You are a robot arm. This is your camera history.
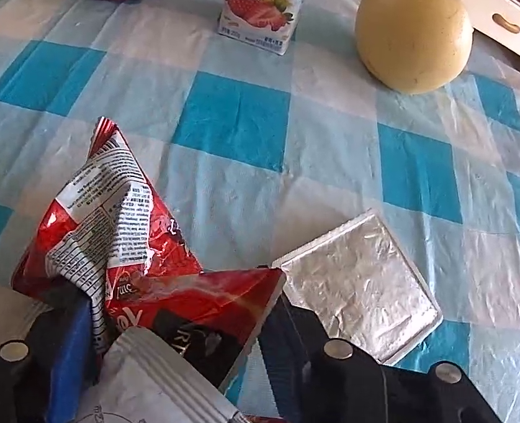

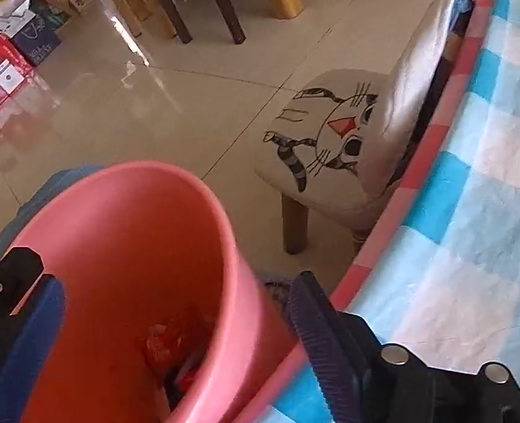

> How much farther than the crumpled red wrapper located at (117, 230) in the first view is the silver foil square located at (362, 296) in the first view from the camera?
It's 0.042 meters farther away.
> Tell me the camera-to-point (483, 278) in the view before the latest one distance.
Looks like 0.186 meters.
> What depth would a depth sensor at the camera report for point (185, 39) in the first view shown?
It's 0.220 meters away.
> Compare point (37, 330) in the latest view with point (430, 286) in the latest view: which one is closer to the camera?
Point (37, 330) in the latest view, by the look of it.
